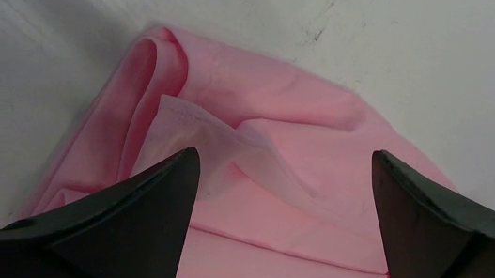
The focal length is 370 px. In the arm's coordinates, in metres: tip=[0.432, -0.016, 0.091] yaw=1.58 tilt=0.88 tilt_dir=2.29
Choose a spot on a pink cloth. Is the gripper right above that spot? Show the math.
Pink cloth: pixel (283, 256)
Spot straight below the gripper: (233, 127)
Error right in the picture ~ 0.059 m
Error up in the picture ~ -0.138 m
Picture right, in the arm's axes = (cos(yaw), sin(yaw)) = (cos(1.58), sin(1.58)) = (-0.009, 1.000)
Picture up, in the arm's axes = (-sin(yaw), cos(yaw)) = (-1.000, -0.009)
Move = error right * picture right + error up * picture up = 0.059 * (-0.009, 1.000) + (-0.138) * (-1.000, -0.009) = (0.137, 0.060) m
Target = tip + move = (0.432, -0.016) + (0.137, 0.060) = (0.569, 0.044) m
Length of the move = sqrt(0.137**2 + 0.060**2) = 0.150 m
Lined up (within 0.02 m)? 0.150 >= 0.02, so no
